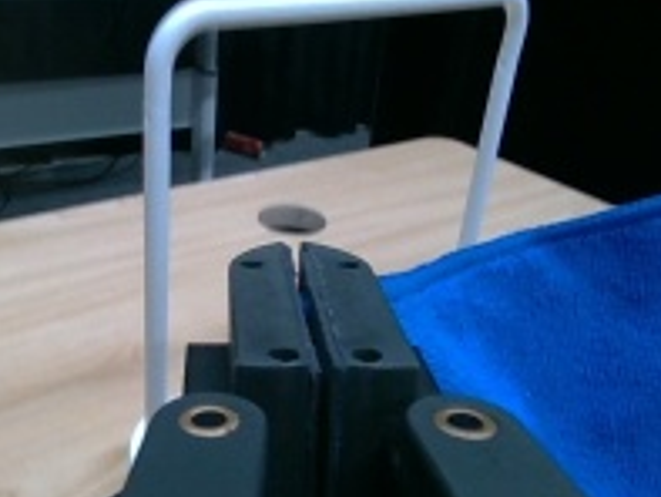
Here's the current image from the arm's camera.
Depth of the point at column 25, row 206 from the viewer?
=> That's 185.1cm.
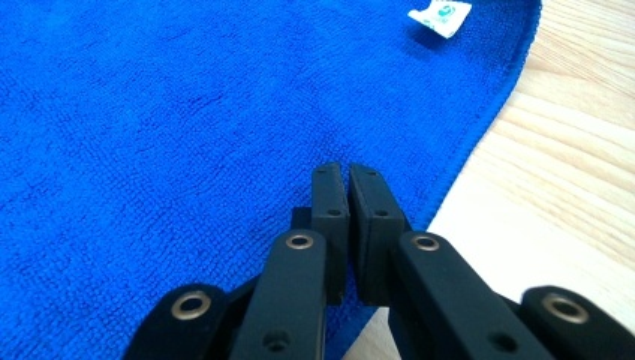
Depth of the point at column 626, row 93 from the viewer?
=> That's 14.8cm.
